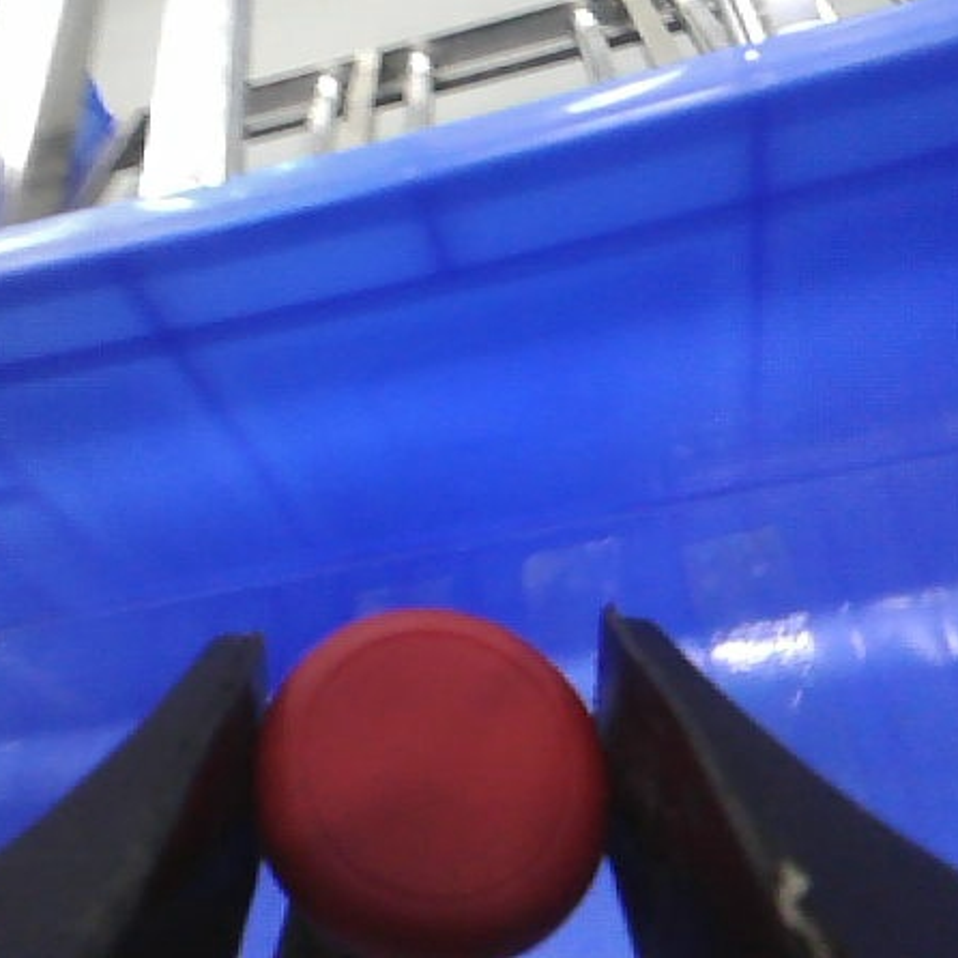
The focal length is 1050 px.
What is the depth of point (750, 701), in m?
0.302
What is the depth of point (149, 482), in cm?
30.3
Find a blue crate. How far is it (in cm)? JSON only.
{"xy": [716, 344], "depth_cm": 27.5}
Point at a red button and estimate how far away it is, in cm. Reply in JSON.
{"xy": [430, 780], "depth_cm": 10.4}
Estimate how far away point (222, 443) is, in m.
0.292
